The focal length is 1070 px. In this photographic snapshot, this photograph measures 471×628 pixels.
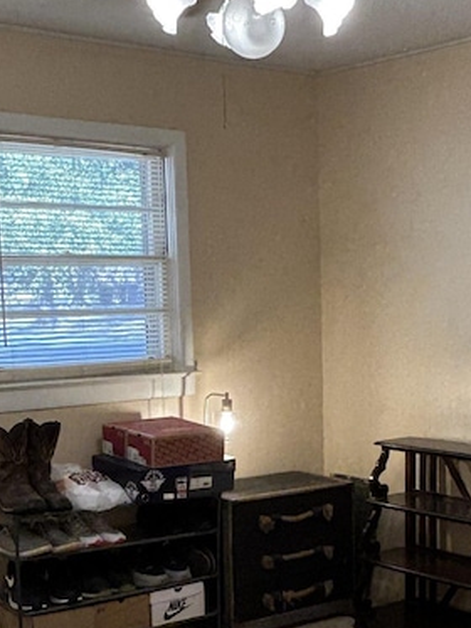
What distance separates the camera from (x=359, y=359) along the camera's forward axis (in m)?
5.15

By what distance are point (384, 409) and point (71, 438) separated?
4.85ft

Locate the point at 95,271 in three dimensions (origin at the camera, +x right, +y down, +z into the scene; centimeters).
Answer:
(-59, -17, 464)

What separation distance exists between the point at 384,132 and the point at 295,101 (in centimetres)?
50

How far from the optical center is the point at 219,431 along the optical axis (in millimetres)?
4542

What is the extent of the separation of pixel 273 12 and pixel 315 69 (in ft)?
9.08

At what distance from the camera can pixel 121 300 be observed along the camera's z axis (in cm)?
471

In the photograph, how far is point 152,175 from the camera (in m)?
4.82

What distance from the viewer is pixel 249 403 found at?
5.05 meters

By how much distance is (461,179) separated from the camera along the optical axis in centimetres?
463

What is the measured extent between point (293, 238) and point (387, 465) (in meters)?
1.18

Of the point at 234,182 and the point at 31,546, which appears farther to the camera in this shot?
the point at 234,182

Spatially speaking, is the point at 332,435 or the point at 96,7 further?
the point at 332,435

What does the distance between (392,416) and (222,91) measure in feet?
5.47

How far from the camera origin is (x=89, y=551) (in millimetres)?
4222

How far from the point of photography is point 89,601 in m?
4.06

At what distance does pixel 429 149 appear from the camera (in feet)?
15.7

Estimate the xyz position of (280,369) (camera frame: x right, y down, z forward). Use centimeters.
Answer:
(22, 27, 516)

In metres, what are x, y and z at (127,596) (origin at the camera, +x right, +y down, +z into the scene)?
(-0.43, 1.11, 4.16)

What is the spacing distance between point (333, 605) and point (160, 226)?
1.85m
